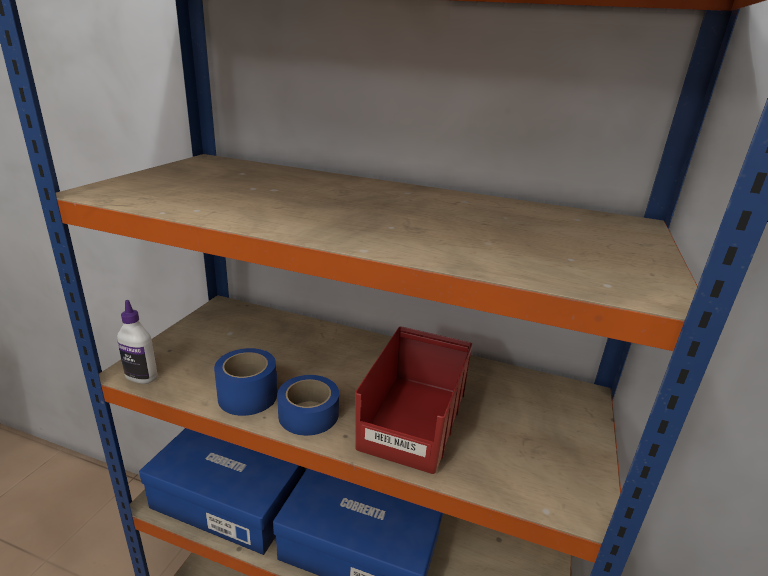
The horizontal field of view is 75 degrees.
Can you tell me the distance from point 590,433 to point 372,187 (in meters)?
0.63

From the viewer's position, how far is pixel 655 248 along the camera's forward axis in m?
0.76

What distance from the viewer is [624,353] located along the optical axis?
101.1 cm

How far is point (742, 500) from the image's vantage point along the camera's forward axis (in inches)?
42.27

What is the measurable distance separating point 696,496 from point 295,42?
1.30 m

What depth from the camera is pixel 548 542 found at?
2.474 ft

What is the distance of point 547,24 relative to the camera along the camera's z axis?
33.31 inches

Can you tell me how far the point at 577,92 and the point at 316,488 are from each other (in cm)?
94.9

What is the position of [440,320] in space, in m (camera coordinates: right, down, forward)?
(0.130, 0.075, 1.147)

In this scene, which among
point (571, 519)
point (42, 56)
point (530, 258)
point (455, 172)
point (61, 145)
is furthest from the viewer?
point (61, 145)

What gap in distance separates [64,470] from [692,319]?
209.2 centimetres

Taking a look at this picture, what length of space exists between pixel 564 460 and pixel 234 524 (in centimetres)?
69.6

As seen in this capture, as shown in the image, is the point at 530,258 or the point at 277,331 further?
the point at 277,331

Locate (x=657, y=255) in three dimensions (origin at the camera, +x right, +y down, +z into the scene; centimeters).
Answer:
(40.4, -4.8, 73.7)

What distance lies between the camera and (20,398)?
190.6 cm

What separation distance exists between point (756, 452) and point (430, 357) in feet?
2.29

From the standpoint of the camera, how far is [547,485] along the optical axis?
814 millimetres

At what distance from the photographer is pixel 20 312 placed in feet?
5.53

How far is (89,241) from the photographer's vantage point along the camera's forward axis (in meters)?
1.43

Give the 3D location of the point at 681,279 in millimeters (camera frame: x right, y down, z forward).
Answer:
(394, -11, 660)

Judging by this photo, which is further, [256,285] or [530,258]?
[256,285]

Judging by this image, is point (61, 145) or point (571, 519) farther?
point (61, 145)

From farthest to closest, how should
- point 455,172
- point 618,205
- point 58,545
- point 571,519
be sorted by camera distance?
point 58,545 → point 455,172 → point 618,205 → point 571,519
